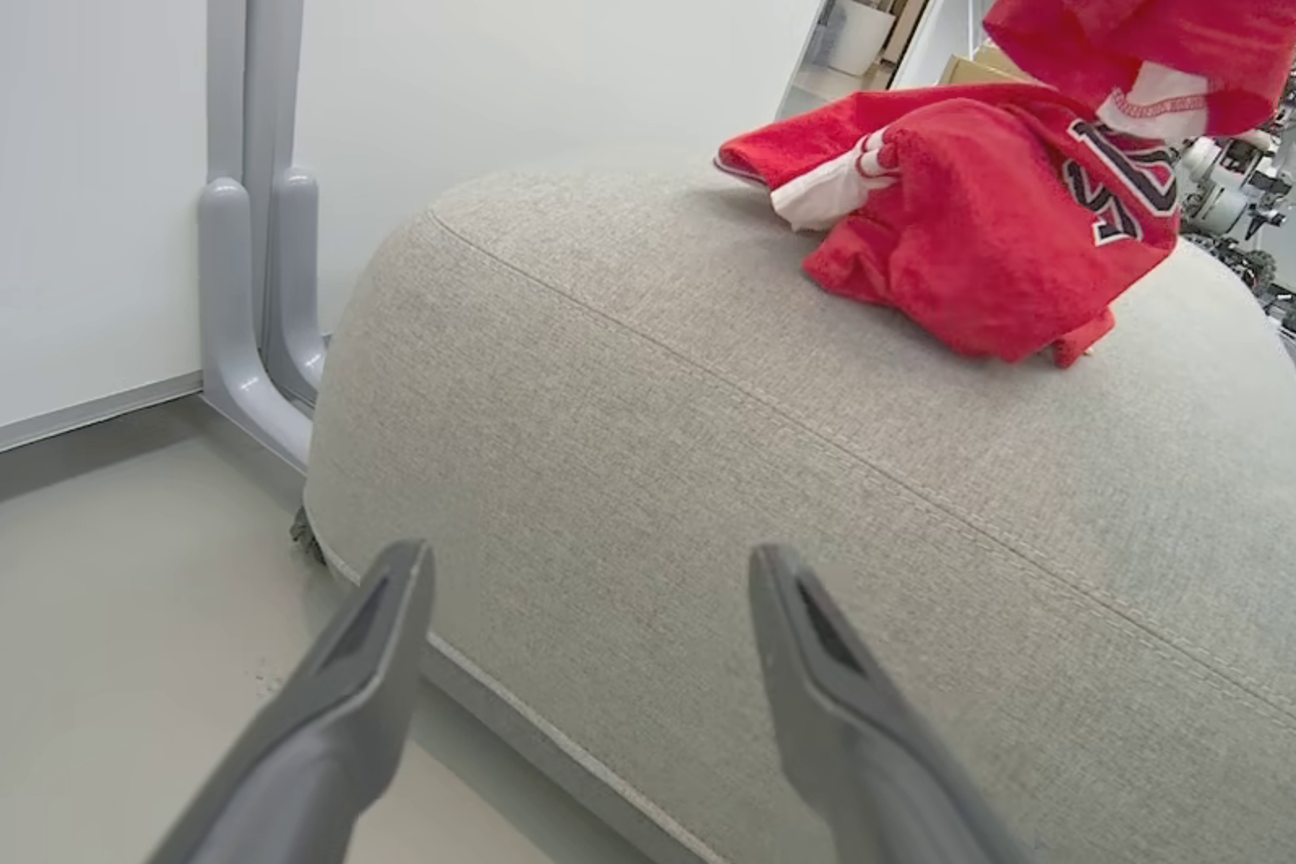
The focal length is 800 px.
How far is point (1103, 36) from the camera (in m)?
0.293
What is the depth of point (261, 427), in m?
0.637
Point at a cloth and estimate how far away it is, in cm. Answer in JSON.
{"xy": [996, 208], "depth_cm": 31.6}
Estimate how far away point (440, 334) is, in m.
0.387
